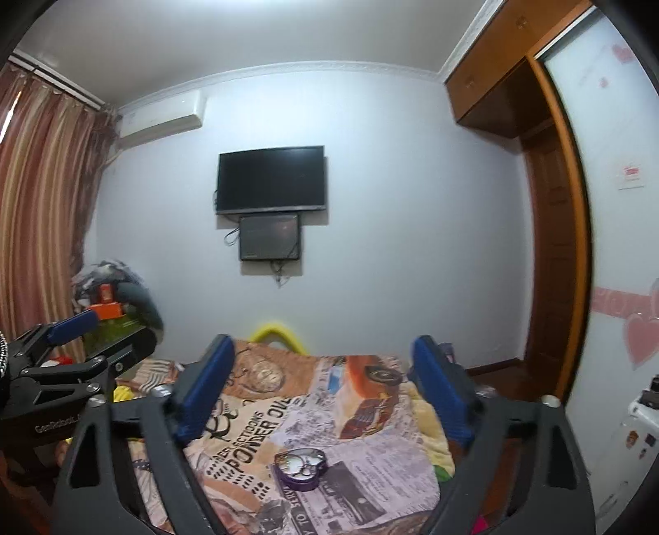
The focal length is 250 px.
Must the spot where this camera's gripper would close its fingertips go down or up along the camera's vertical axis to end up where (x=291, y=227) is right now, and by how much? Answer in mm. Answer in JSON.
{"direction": "up", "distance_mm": 311}

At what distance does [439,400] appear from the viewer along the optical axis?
0.369ft

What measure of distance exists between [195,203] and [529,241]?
263.7cm

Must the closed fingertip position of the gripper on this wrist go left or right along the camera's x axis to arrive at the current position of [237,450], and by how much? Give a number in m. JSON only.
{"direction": "left", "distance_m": 0.170}

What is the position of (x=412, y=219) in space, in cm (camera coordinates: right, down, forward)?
(60.9, -35.2, 161.2)

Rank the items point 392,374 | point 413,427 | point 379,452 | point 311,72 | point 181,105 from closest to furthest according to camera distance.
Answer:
point 379,452 < point 413,427 < point 392,374 < point 181,105 < point 311,72

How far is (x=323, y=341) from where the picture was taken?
166.3 centimetres

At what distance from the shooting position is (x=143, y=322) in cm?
152.1

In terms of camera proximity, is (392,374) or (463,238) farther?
(463,238)

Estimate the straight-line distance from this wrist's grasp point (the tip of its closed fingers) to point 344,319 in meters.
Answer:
1.557

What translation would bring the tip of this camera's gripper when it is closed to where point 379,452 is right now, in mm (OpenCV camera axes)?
(119, 335, 290)

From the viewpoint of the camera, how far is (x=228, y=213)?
154.8 cm

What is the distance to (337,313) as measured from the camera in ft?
5.418

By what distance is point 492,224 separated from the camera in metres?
1.613

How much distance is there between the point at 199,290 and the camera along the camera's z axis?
1639 mm

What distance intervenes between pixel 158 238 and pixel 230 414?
1.594 metres

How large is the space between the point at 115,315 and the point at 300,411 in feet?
4.748

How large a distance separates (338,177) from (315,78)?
0.890 meters

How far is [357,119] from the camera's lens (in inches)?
61.87

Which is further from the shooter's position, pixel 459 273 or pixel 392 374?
pixel 459 273

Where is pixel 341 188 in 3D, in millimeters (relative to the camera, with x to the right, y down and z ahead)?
(129, -551, 1603)

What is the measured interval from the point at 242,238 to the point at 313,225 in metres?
0.461

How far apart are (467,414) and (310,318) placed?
1.590 meters

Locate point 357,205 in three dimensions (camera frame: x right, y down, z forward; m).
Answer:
(0.233, -0.438, 1.609)

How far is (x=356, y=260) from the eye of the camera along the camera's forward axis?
5.348 ft

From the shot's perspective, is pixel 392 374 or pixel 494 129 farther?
pixel 494 129

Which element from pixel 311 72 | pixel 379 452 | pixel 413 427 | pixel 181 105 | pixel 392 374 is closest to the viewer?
pixel 379 452
